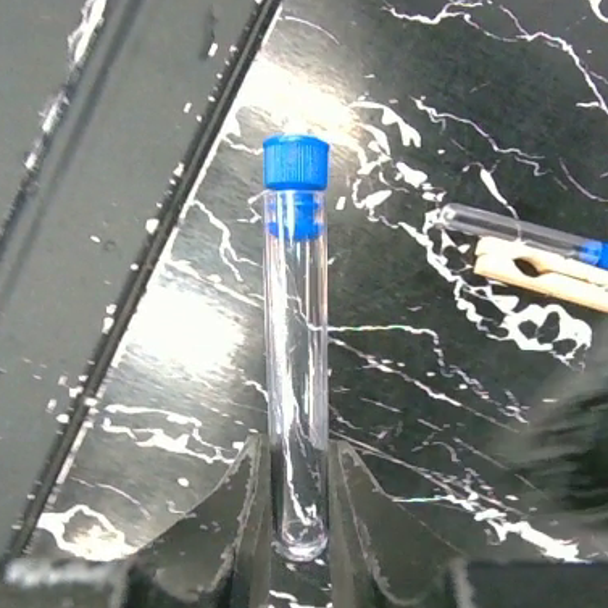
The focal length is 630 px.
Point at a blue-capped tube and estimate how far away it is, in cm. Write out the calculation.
Location: (295, 162)
Edge pixels: (295, 136), (295, 560)
Apparent size = 560 - 136 = 424 px
True size ≈ 8.3 cm
Distance = focal length × true size / apparent size = 630 × 8.3 / 424 = 12.3 cm
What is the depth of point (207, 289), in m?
0.29
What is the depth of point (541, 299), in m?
0.30
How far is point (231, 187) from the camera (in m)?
0.29
